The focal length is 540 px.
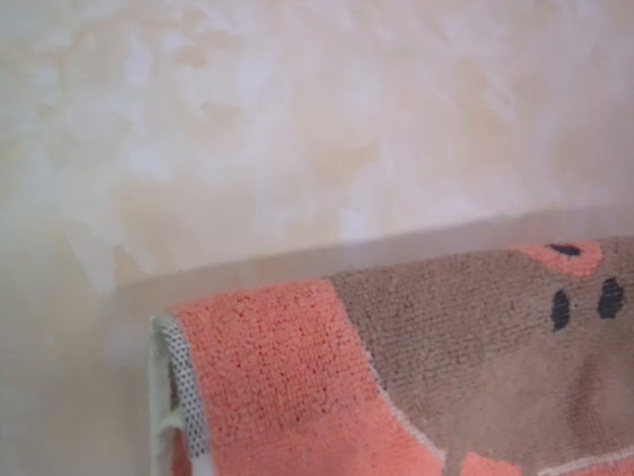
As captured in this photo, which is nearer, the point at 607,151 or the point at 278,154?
the point at 278,154

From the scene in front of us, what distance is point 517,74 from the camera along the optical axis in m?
0.217

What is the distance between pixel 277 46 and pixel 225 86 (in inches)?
0.92

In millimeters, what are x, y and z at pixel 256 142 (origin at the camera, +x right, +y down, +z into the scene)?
(-20, -28, 175)

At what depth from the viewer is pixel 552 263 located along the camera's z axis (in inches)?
6.66

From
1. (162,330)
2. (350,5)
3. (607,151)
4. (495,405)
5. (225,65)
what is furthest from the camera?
(607,151)

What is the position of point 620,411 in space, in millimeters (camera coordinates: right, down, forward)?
(99, 54, 175)

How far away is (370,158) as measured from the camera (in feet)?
0.616

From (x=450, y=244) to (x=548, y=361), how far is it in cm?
4.8

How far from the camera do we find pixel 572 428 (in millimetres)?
169

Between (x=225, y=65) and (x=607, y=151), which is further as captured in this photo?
(x=607, y=151)

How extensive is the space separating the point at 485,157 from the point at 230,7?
0.332ft

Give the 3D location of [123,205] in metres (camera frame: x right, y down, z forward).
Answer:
(-0.057, -0.008, 0.157)

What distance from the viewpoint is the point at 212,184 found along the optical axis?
16.7cm

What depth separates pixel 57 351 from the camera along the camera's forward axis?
0.465 ft

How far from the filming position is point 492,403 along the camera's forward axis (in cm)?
15.7

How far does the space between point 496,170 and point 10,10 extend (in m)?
0.165

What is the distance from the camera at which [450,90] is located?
8.08 inches

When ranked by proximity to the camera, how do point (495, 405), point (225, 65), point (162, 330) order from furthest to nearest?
point (225, 65) > point (495, 405) > point (162, 330)

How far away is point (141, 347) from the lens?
0.489 feet

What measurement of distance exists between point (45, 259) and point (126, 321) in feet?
0.089

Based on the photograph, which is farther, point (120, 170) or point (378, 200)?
point (378, 200)

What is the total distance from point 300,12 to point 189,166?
65 mm
